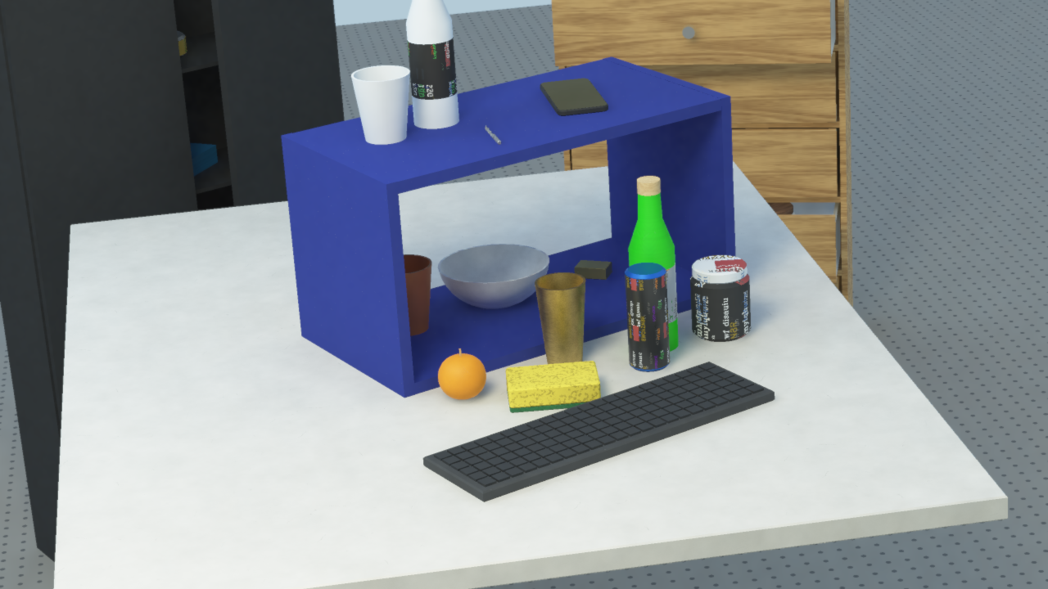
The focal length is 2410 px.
From the sponge at (x=552, y=386) to the cup at (x=382, y=102) it is 43 cm.
The distance between the lens and the sponge at (x=552, y=386) is 299 cm.
Relative to the camera, the surface at (x=327, y=266) sits at a depth of 316 cm.
distance from the bowl at (x=494, y=274) to the surface at (x=327, y=266) is roughly 30 cm
The surface at (x=517, y=290) appears at a camera distance of 325 cm.
The estimated distance from the surface at (x=889, y=185) to the surface at (x=517, y=290) is 275 cm.
Seen from the camera, of the surface at (x=142, y=8) and the surface at (x=793, y=316) the further one is the surface at (x=142, y=8).
The distance from the surface at (x=142, y=8) to the surface at (x=452, y=461) is 136 cm.
